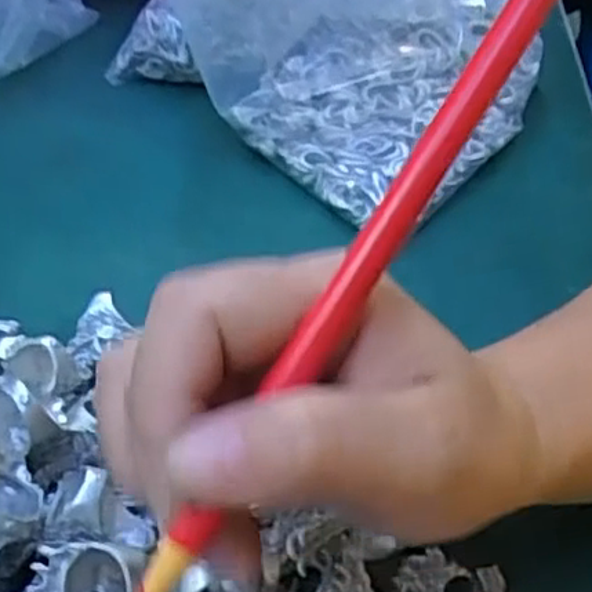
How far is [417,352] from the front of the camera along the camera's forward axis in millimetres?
191

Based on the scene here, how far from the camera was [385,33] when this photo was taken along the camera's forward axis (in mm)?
444

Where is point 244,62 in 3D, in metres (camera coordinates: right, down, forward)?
(-0.027, -0.124, 0.464)

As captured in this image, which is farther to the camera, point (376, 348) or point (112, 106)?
point (112, 106)

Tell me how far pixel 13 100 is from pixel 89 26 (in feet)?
0.21

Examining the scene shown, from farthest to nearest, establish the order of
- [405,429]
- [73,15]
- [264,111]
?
[73,15] > [264,111] > [405,429]

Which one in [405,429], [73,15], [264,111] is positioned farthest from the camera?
[73,15]

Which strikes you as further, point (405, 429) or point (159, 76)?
point (159, 76)

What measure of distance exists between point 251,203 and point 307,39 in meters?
0.10

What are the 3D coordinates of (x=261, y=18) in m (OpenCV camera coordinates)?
(-0.018, -0.147, 0.464)

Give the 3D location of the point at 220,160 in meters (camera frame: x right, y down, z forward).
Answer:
(-0.039, -0.069, 0.444)

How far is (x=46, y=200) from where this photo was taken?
0.45m

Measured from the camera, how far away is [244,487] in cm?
16.8

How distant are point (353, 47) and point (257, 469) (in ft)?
1.09

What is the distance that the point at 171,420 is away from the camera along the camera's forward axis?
173mm

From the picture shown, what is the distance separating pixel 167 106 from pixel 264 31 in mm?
66

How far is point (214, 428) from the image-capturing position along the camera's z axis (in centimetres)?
17.1

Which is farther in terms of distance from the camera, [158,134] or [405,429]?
[158,134]

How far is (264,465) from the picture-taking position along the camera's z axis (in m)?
0.17

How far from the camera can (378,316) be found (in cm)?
19.0

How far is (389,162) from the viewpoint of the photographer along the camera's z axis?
1.333ft

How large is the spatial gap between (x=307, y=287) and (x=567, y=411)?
9.5 cm

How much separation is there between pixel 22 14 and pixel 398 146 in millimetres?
219
